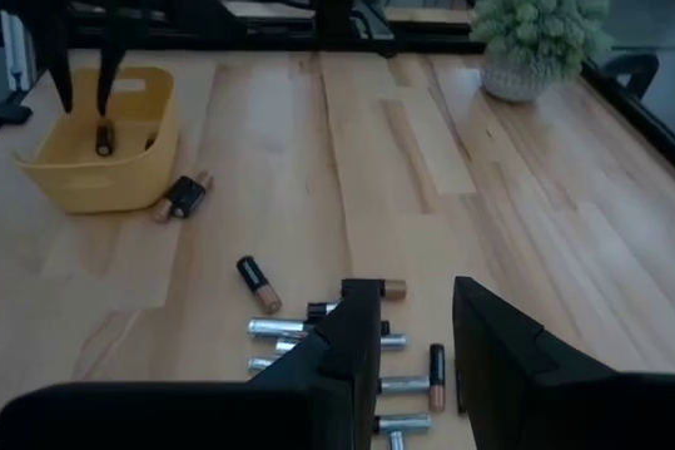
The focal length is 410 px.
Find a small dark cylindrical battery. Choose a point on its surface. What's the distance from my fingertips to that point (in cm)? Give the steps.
Where the fingertips would meet: at (409, 296), depth ≈ 10.9 cm
Small dark cylindrical battery: at (436, 349), depth ≈ 27.6 cm
Ahead = object depth - fingertip depth = 27.6 - 10.9 = 16.7 cm
Right of the fingertips ≈ 3.5 cm
Down from the fingertips ≈ 6.4 cm
Distance = √(ahead² + right² + down²) = √(16.7² + 3.5² + 6.4²) = 18.2 cm
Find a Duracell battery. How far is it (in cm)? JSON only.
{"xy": [269, 301], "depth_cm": 28.8}
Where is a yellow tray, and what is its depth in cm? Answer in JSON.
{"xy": [92, 182], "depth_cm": 30.7}
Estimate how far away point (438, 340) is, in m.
0.289
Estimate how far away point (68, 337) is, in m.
0.266
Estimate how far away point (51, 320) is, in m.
0.273
